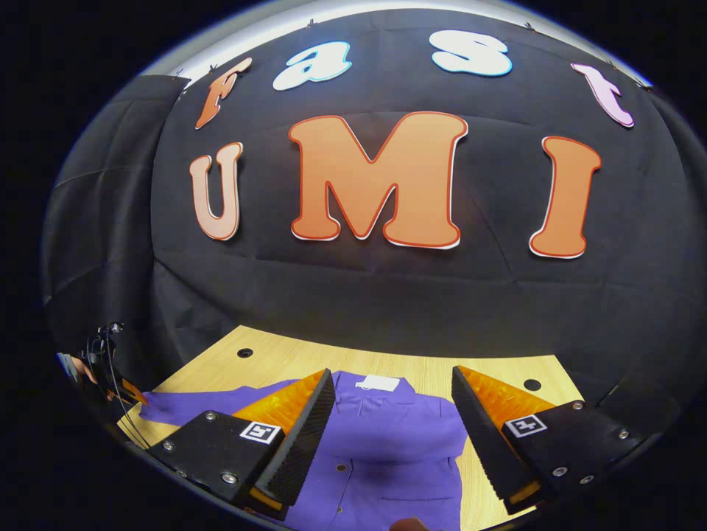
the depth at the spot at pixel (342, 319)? Measured from the camera, the spot at pixel (342, 319) is 60.4cm away.
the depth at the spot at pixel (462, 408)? Measured from the camera, the spot at pixel (462, 408) is 10.0cm away.
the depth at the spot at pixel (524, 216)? Measured from the camera, the spot at pixel (524, 216) is 35.2cm away.
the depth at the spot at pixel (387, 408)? Measured from the camera, the spot at pixel (387, 408) is 41.5cm away.
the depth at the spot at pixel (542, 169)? Measured from the camera, the spot at pixel (542, 169) is 29.7cm away.
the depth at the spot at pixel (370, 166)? Measured from the camera, the spot at pixel (370, 166) is 39.5cm away.
